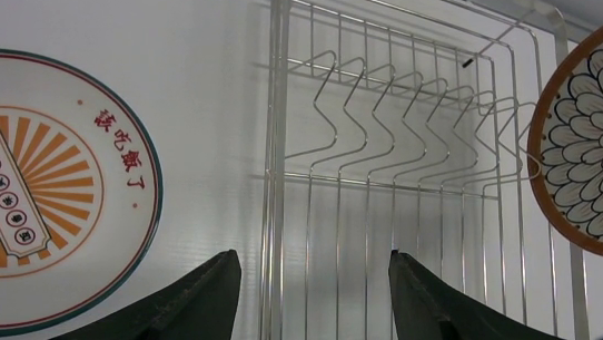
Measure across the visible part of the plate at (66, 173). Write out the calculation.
Physical span ~ 19.2 cm
Edges: (66, 65), (66, 318)
Span in pixels = 318 - 65 = 253 px
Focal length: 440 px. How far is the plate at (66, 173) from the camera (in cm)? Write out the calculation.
Distance from the camera = focal length * physical span / span in pixels = 440 * 19.2 / 253 = 33.4 cm
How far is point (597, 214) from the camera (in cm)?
37.0
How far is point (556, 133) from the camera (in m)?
0.379
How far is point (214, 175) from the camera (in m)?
0.376
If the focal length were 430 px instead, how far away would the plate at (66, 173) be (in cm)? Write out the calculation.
Distance from the camera = focal length * physical span / span in pixels = 430 * 19.2 / 253 = 32.6 cm
